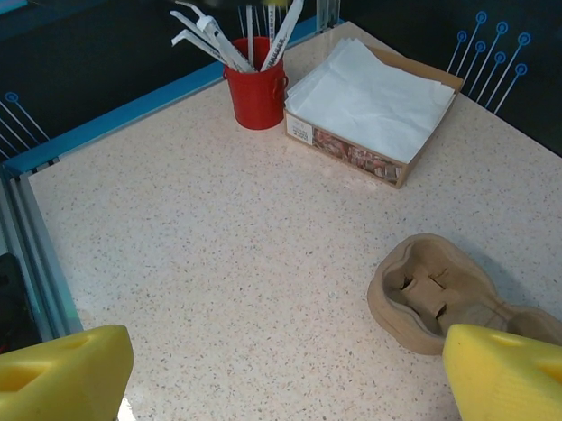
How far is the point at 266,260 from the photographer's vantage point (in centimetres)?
47.8

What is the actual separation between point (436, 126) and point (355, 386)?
0.395 metres

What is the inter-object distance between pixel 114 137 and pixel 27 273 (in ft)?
0.865

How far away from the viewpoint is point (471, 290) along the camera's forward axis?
360 mm

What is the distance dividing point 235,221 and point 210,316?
14.0 centimetres

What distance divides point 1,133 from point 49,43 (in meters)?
0.179

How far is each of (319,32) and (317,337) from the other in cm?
67.0

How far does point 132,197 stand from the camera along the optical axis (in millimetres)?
550

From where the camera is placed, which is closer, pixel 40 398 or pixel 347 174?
pixel 40 398

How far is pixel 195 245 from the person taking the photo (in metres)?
0.497

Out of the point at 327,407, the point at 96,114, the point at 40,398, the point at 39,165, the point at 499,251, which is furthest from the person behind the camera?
the point at 96,114

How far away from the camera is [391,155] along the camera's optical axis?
51.6 cm

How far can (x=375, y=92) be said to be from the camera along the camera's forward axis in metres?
0.591

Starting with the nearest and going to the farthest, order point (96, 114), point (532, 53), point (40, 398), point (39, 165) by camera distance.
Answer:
point (40, 398), point (532, 53), point (39, 165), point (96, 114)

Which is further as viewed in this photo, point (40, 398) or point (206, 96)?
point (206, 96)

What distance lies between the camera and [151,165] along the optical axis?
22.96 inches

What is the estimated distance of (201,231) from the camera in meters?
0.509

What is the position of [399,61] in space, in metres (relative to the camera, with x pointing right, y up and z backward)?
(0.205, 0.258, -0.610)

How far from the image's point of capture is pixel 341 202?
1.706 ft

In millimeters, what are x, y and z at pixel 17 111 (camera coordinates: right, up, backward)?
(-441, 166, -586)

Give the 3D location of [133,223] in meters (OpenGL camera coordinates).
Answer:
(-0.220, -0.019, -0.525)

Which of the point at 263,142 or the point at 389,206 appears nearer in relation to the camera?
the point at 389,206

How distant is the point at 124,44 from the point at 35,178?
0.274 m
